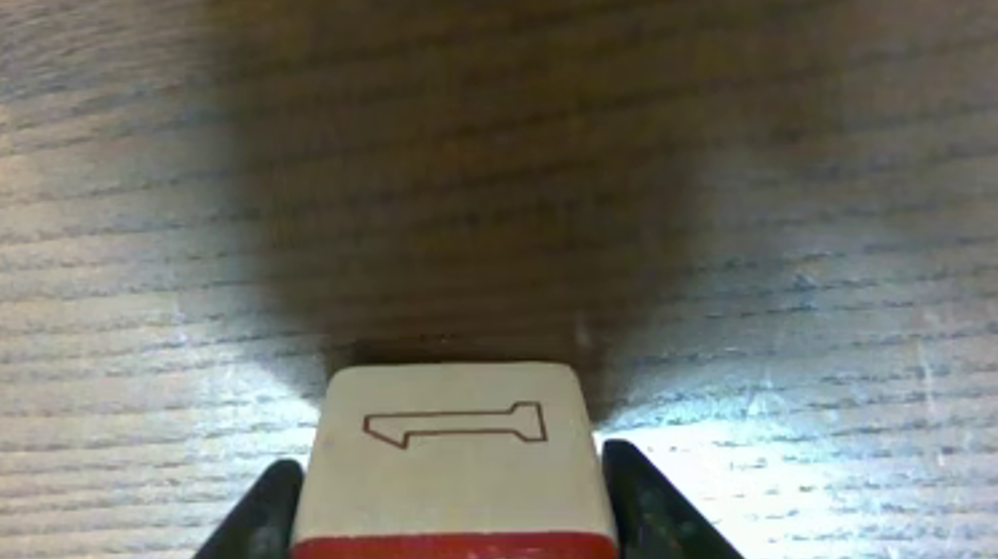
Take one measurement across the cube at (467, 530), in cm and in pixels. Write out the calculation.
True size ~ 2.9 cm
Endpoints: (295, 530), (614, 530)
Apparent size = 614 - 295 = 319 px
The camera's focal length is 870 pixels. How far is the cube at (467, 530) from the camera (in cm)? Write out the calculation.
Depth = focal length * true size / apparent size = 870 * 2.9 / 319 = 7.9 cm
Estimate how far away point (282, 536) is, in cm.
8.0
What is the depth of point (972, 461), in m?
0.10
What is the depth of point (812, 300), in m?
0.10
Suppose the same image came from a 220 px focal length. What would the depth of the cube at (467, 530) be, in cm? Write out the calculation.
Depth = focal length * true size / apparent size = 220 * 2.9 / 319 = 2.0 cm
